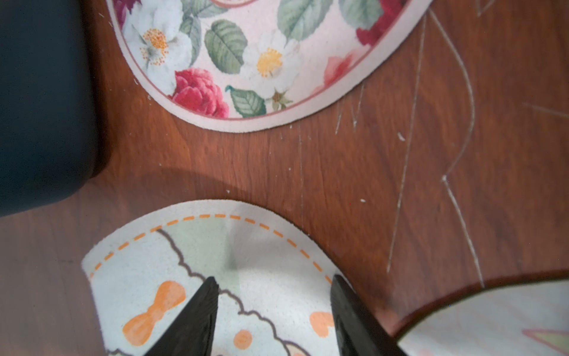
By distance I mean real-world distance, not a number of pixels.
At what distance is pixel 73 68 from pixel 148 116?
4.4 cm

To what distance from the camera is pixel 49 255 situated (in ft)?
0.56

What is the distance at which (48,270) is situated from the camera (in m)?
0.17

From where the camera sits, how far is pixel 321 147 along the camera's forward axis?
9.2 cm

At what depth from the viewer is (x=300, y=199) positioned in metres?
0.10

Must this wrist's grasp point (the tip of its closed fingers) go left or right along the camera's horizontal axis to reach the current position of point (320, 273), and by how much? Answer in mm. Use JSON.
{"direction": "right", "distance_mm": 21}

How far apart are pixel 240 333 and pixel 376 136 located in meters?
0.12

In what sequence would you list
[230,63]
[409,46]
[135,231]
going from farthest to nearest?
1. [135,231]
2. [230,63]
3. [409,46]

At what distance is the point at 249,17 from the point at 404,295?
0.14 metres

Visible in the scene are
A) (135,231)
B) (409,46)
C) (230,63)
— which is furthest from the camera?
(135,231)

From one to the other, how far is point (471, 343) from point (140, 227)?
0.18 meters

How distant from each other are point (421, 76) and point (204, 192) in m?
0.11

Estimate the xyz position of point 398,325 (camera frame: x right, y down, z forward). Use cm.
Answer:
(5.6, 6.4, 9.1)

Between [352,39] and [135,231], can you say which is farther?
[135,231]

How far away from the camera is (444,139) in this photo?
0.08 meters

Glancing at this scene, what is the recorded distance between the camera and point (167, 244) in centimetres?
12.6

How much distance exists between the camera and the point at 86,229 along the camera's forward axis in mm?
151

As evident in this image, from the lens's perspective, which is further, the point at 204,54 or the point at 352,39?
the point at 204,54

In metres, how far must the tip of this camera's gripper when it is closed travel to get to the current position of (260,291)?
0.02

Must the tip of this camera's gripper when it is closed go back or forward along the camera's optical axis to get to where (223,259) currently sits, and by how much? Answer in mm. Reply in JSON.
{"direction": "forward", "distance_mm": 20}

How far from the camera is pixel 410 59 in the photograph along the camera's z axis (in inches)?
3.05

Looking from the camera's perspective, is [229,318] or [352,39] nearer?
[352,39]

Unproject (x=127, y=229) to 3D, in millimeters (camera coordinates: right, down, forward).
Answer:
(-102, 34, 136)

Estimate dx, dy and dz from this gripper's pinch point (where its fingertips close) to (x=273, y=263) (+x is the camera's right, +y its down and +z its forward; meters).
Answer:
(-0.002, -0.007, 0.011)

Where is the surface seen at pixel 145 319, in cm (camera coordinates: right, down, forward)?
(-9.3, 9.5, 14.1)

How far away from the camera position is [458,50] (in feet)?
0.24

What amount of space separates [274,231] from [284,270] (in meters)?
0.02
